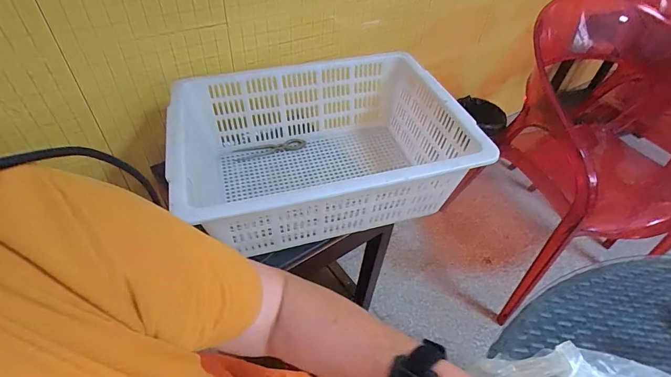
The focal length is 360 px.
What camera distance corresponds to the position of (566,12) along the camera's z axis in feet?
3.37

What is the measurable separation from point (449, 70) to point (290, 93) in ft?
3.02

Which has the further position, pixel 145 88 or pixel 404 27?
pixel 404 27

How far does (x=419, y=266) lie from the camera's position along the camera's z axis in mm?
1338

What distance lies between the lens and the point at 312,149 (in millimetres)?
930

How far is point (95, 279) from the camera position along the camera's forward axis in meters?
0.18

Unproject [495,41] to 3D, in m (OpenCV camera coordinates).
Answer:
(0.693, -0.637, 1.558)

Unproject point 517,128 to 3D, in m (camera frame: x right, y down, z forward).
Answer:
(0.522, -0.172, 1.034)

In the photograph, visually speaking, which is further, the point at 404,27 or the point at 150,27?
the point at 404,27

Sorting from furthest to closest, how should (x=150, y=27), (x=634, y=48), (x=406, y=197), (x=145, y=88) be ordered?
(x=634, y=48) > (x=145, y=88) > (x=150, y=27) > (x=406, y=197)

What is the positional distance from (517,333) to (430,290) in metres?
0.84

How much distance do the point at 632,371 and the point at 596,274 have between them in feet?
0.64

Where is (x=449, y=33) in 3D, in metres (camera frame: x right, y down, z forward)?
(0.433, -0.587, 1.368)

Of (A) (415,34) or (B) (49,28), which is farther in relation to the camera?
(A) (415,34)

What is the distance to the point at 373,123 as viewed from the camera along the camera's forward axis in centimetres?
94.5

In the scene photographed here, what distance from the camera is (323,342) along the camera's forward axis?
313mm

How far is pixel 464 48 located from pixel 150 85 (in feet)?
3.89

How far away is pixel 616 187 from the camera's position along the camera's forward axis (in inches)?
45.22

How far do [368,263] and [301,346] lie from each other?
22.99 inches

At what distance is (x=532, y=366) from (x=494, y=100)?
168.3cm

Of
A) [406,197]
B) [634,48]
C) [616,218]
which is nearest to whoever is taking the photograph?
[406,197]

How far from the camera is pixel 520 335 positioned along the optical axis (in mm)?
432

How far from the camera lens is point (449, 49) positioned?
4.636 ft
